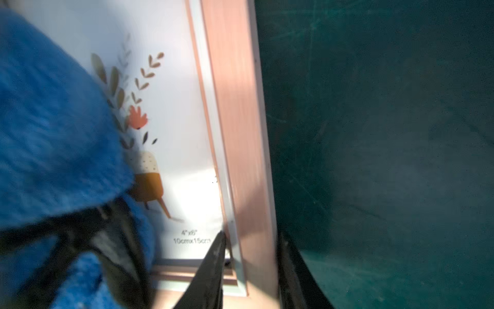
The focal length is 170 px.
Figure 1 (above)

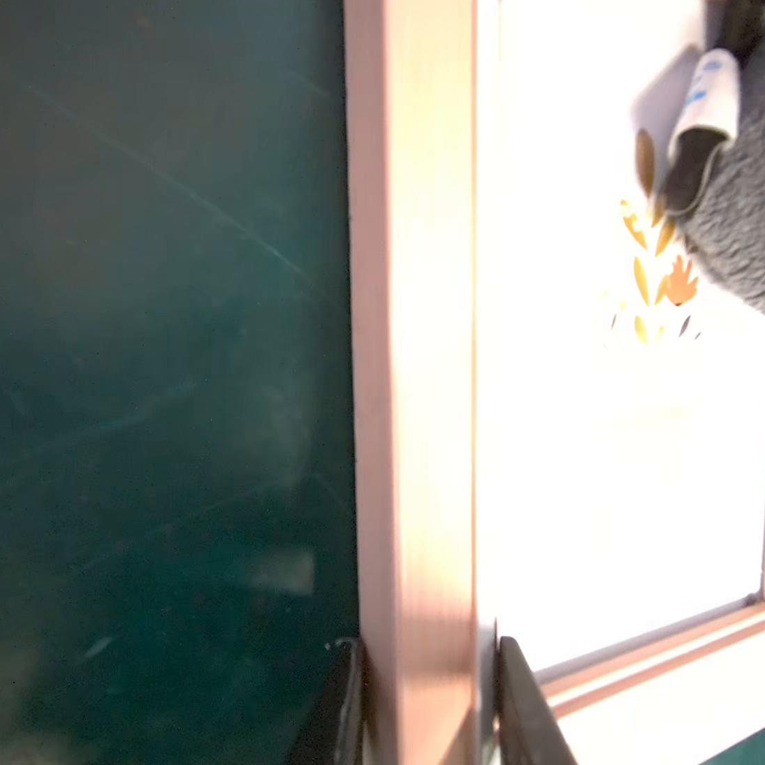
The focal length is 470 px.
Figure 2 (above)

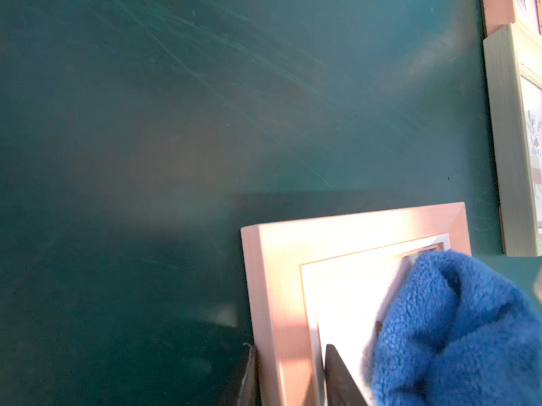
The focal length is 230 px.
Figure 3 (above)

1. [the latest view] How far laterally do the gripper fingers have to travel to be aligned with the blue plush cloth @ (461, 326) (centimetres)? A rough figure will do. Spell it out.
eight centimetres to the right
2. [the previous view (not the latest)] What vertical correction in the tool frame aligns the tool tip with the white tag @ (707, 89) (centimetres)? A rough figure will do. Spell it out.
nine centimetres up
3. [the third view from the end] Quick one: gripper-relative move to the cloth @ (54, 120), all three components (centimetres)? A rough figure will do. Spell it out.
seven centimetres to the left, seven centimetres up, one centimetre back
